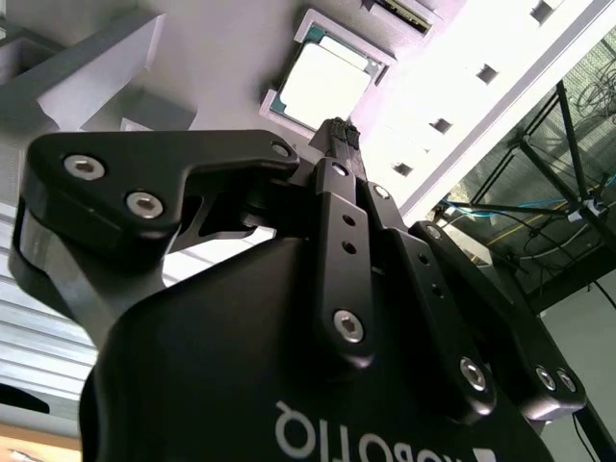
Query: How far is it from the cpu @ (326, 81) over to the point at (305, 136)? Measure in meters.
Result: 0.037 m
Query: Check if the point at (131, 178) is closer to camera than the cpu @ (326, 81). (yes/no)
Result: Yes
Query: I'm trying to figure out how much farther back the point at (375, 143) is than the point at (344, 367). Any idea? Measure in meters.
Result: 0.200 m
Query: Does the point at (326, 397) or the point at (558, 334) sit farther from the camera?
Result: The point at (558, 334)
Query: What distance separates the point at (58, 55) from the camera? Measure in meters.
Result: 0.136 m
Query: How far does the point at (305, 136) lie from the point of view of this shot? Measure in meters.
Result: 0.240 m
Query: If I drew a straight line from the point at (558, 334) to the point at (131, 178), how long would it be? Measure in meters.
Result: 1.316 m
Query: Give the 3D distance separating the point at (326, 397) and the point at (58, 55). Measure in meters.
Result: 0.149 m
